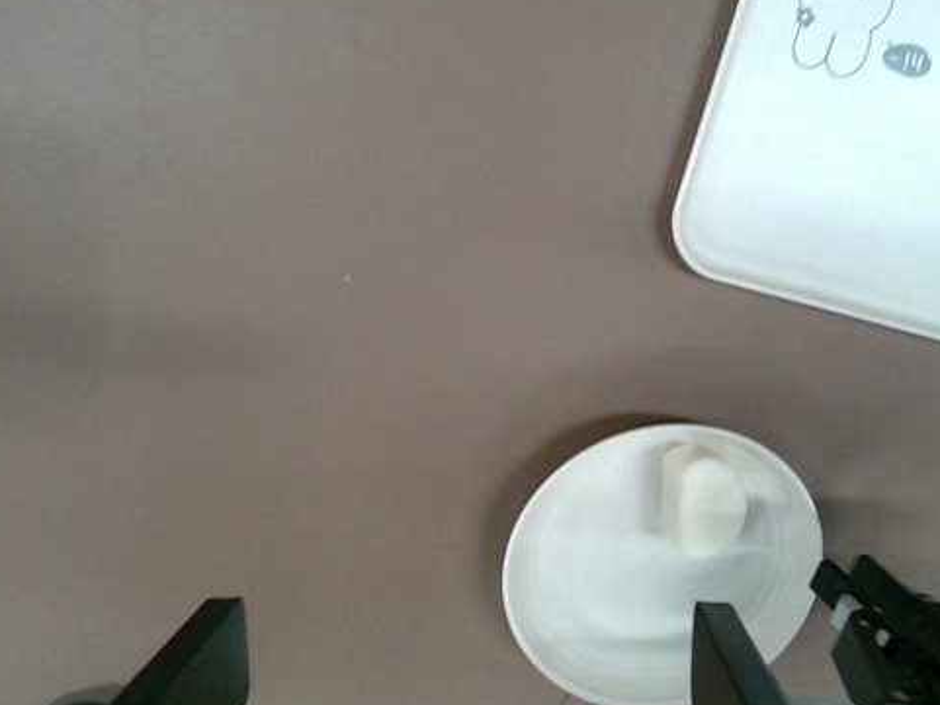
Is the part of the tray seen at 911,165 lost if only the right half of the frame is kept?

no

After flipping this image so top swaps with bottom, is the tray seen at 911,165 on the right or left?

right

